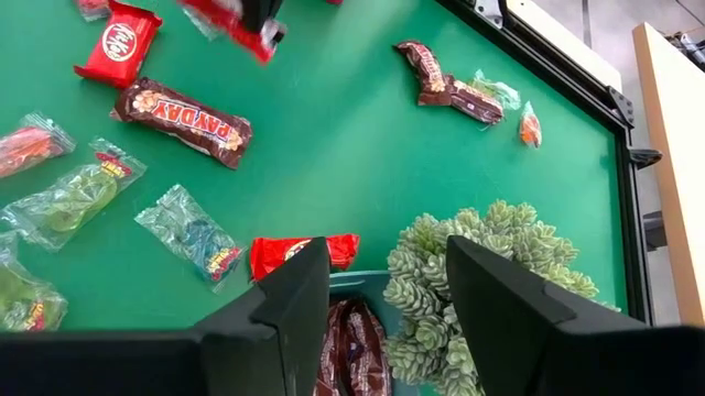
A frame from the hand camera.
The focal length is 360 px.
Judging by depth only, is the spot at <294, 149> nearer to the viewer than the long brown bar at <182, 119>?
Nope
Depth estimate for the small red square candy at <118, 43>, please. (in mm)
271 mm
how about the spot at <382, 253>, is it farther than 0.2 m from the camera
Yep
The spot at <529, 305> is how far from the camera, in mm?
64 mm
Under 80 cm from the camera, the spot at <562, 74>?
Yep
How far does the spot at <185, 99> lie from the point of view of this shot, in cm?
26.9 cm
